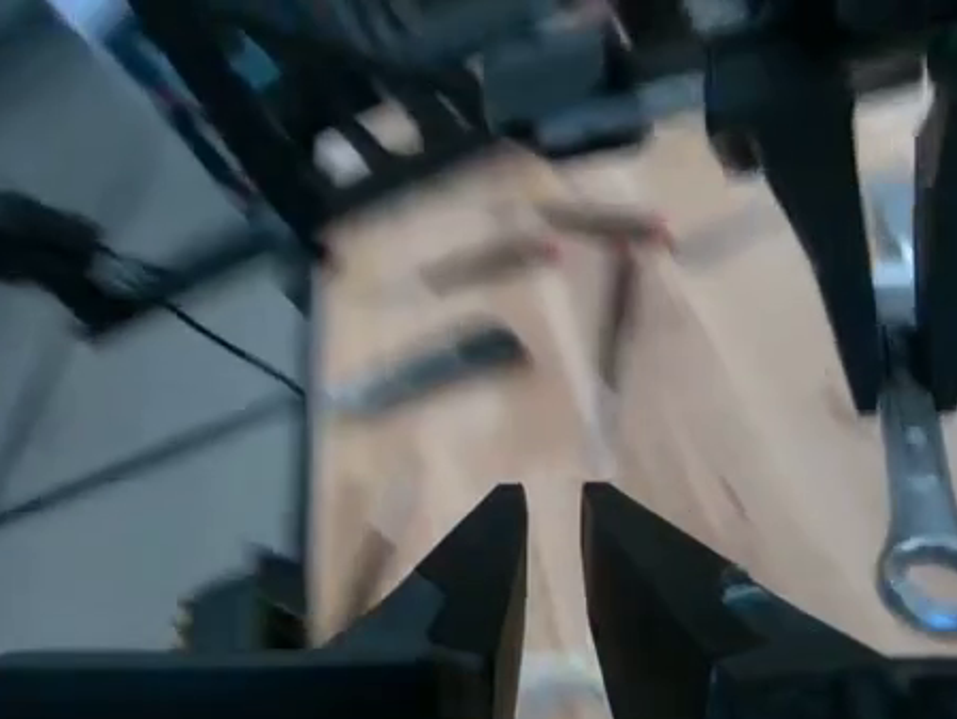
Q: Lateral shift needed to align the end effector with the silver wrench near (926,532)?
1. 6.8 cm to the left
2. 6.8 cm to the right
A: 2
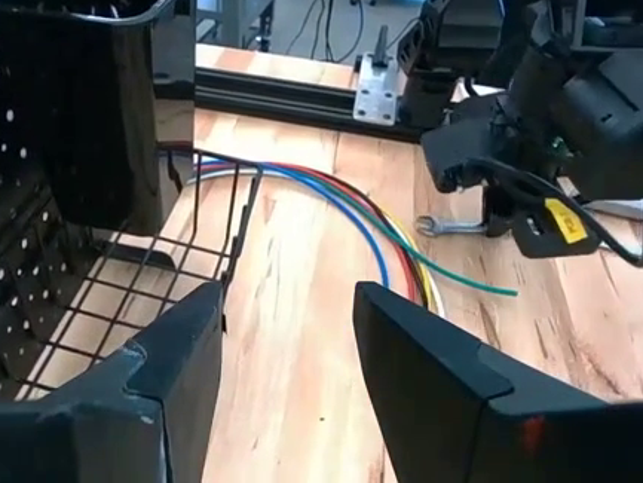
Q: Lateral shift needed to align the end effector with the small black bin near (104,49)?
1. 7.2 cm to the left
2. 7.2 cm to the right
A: 1
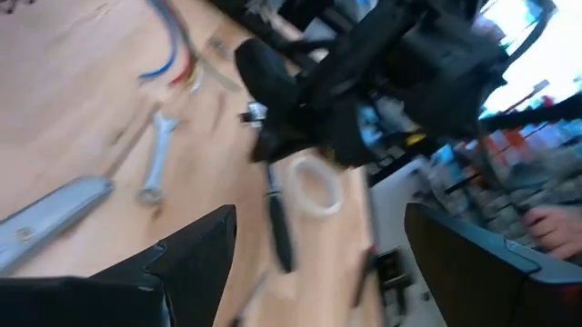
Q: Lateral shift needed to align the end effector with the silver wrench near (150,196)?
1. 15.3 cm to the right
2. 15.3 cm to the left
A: 2
